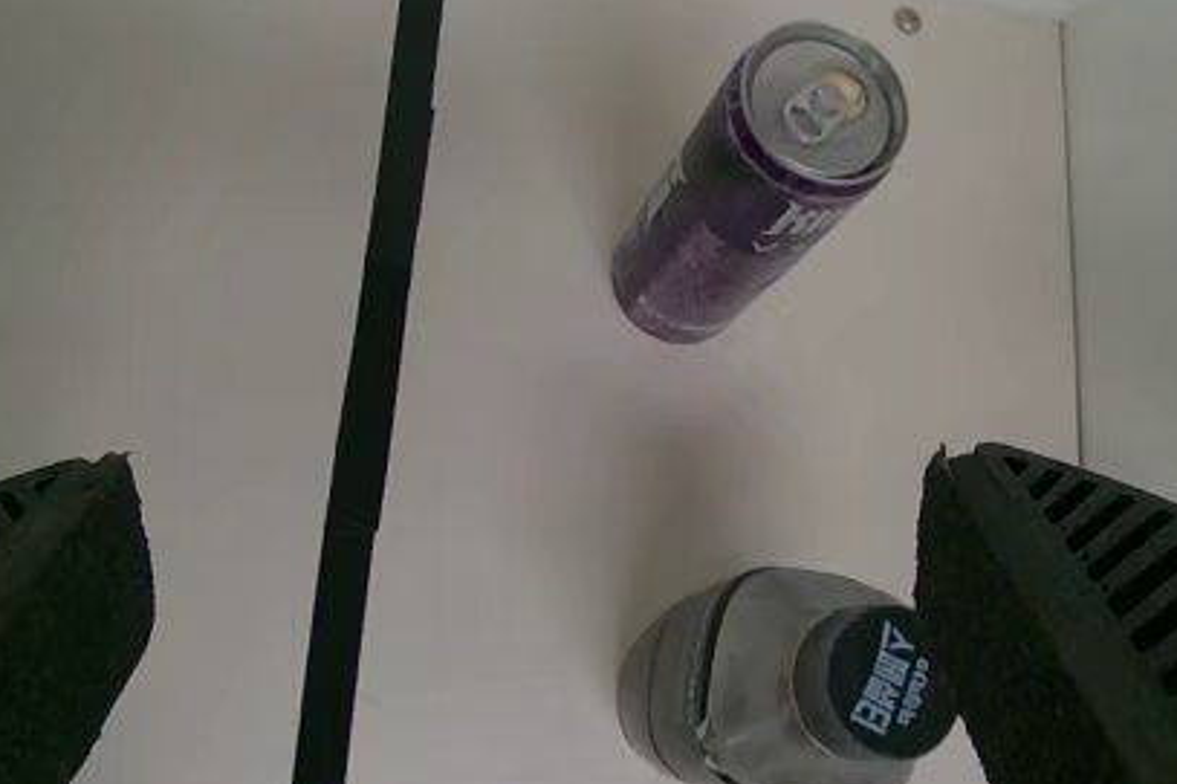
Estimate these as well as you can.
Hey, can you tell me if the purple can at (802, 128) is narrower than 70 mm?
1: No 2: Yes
2: Yes
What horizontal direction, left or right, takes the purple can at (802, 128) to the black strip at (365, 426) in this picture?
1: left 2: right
1: left
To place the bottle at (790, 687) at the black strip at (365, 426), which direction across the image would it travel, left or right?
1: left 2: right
1: left
